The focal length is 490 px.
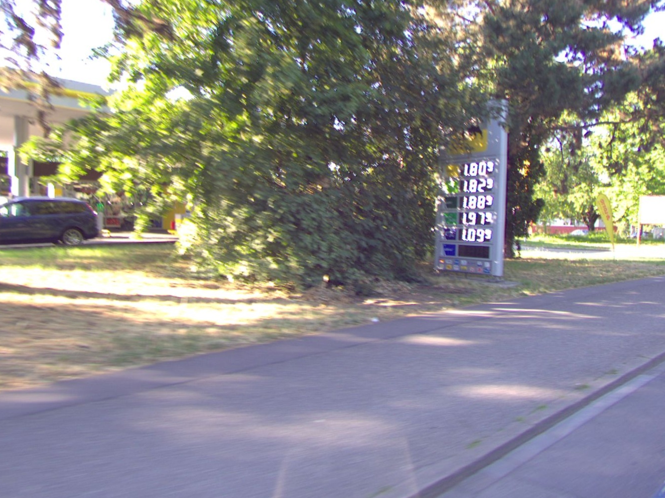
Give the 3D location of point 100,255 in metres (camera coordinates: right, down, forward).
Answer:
(-5.77, 0.16, 11.81)

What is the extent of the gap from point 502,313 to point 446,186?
548 centimetres

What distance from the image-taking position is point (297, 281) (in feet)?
29.0

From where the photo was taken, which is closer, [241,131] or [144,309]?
[144,309]

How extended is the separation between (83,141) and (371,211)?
5880 mm

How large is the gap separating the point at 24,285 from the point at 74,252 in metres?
4.31

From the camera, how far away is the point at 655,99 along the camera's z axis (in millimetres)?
14270

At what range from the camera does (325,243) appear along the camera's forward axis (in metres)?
9.49

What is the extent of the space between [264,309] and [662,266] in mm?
14790

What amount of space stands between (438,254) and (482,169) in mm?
2351

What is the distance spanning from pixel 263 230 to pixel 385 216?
3199 millimetres

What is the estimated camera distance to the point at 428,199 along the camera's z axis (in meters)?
14.0

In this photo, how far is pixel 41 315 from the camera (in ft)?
20.1

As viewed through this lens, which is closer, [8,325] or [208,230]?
[8,325]

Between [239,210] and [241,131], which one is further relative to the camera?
[241,131]

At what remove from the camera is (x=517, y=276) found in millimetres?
12688

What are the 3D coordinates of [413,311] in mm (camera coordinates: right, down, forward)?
(1249, 938, 7882)

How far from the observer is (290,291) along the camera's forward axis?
910 centimetres

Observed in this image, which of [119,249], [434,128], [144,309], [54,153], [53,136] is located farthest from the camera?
[119,249]

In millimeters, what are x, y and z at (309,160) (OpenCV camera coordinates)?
(-442, -1619, 9336)

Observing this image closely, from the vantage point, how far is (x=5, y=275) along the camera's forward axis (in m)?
8.49

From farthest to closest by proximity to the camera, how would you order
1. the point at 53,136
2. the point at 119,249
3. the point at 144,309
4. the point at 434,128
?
the point at 119,249
the point at 434,128
the point at 53,136
the point at 144,309

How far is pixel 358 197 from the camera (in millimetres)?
10361
